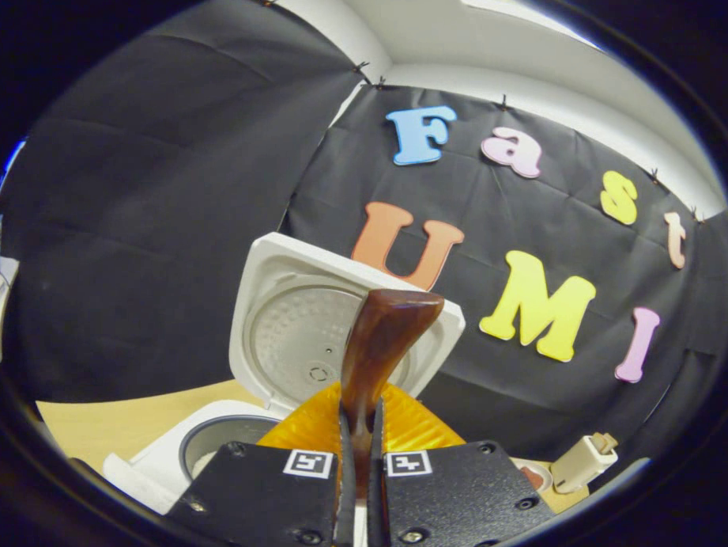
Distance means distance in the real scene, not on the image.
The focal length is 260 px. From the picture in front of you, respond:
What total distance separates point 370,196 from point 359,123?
1.247ft

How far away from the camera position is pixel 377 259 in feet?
2.446

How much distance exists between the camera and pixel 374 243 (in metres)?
0.749

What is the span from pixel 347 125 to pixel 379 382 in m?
0.999

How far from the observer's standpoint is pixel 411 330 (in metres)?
0.090

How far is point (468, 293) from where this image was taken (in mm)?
696

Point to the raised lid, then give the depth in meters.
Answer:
(292, 324), 0.271 meters

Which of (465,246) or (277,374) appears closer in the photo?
(277,374)

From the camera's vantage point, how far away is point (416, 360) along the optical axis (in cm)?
25.6

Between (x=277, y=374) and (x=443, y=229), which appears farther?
(x=443, y=229)

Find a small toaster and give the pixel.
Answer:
(585, 464)

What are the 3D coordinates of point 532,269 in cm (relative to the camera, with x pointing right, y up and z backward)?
(52.4, 1.9, -65.9)

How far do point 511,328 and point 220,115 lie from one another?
1206mm

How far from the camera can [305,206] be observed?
790mm

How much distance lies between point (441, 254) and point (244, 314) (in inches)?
23.38

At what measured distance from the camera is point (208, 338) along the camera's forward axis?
0.793 meters

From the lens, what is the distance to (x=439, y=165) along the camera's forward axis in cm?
74.3

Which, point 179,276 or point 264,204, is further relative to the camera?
point 264,204

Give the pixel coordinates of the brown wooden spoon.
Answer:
[387,332]

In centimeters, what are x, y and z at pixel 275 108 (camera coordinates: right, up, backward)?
(-33.8, 73.7, -73.6)
